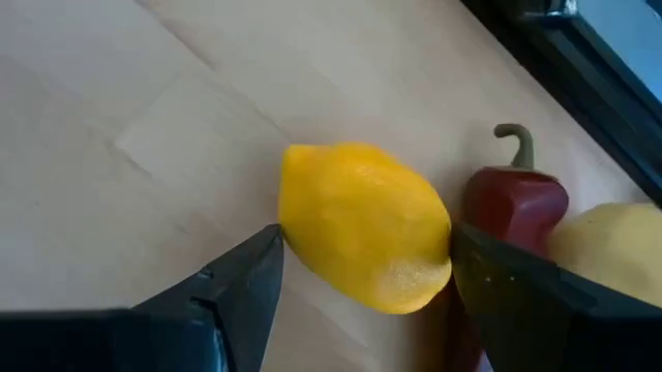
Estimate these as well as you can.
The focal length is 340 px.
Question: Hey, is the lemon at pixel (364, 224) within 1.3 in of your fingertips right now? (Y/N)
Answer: Y

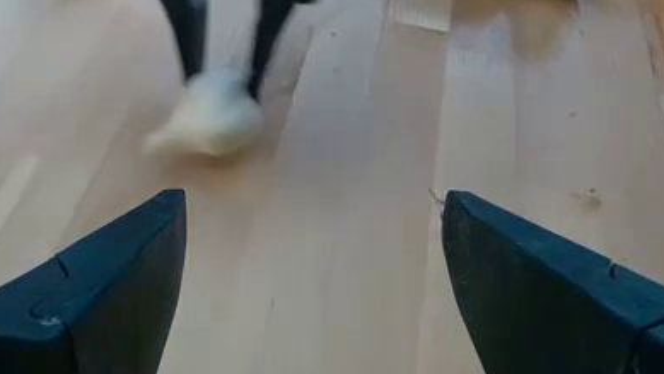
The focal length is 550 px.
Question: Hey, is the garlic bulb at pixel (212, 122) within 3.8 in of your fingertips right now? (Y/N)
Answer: N

